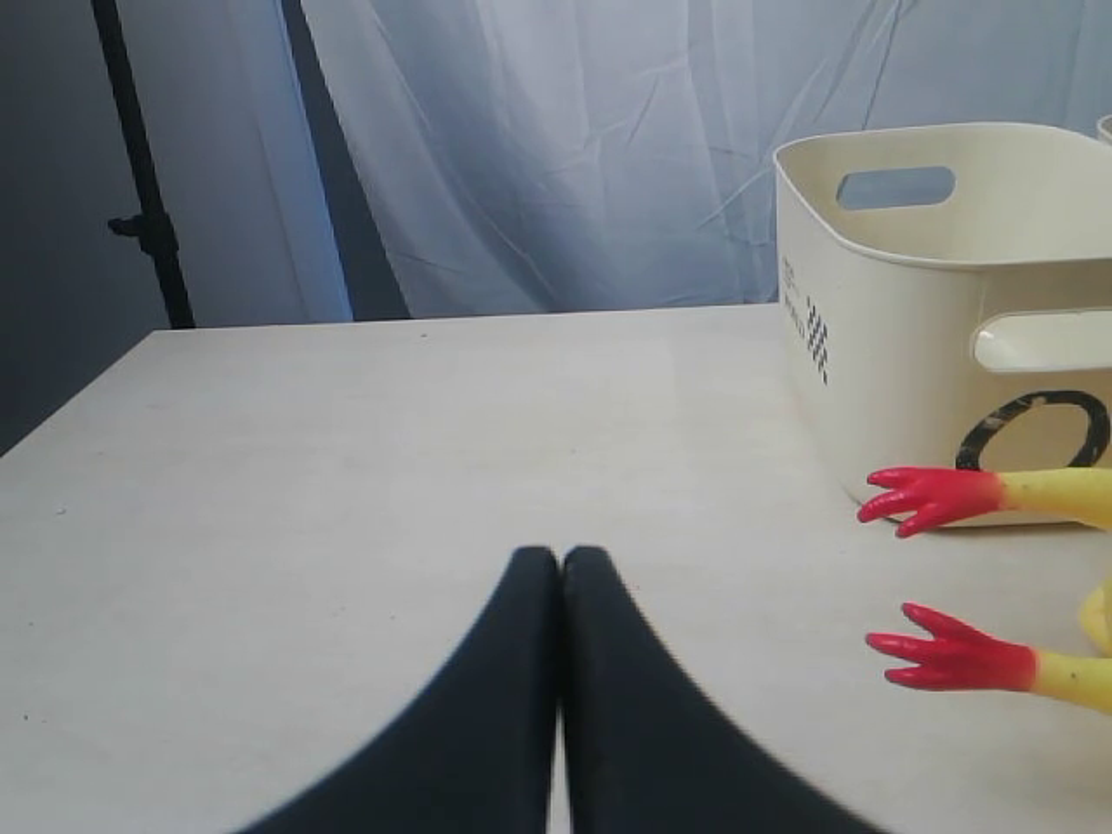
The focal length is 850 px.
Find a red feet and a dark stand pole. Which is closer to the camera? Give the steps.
Red feet: at (963, 659), depth ≈ 24.9 cm
Dark stand pole: at (152, 226), depth ≈ 78.6 cm
Comparison: 24.9 < 78.6
Closer to the camera: red feet
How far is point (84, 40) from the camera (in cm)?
90.0
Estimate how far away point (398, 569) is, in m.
0.434
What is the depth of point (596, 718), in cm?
7.6
